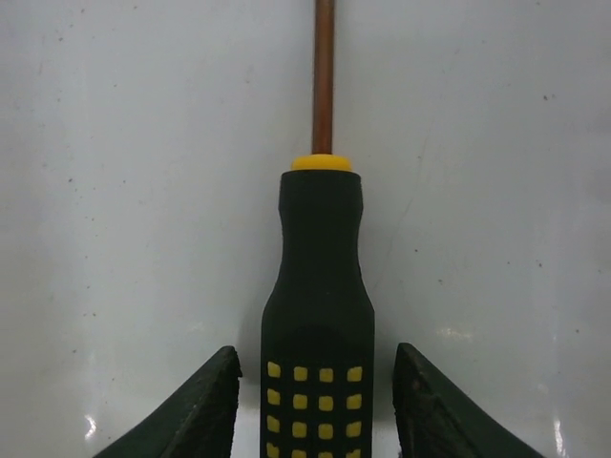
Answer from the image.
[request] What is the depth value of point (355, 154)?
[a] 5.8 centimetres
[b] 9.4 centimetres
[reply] b
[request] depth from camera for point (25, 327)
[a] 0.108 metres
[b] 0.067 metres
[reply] a
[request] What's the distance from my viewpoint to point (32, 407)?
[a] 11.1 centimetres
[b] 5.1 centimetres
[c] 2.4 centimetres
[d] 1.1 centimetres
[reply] a
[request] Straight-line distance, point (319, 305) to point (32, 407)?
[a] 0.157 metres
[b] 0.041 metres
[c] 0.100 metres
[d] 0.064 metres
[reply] c
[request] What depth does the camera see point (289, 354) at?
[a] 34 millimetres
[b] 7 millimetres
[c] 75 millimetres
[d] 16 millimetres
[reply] c
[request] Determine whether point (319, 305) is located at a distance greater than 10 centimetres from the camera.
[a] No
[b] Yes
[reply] a
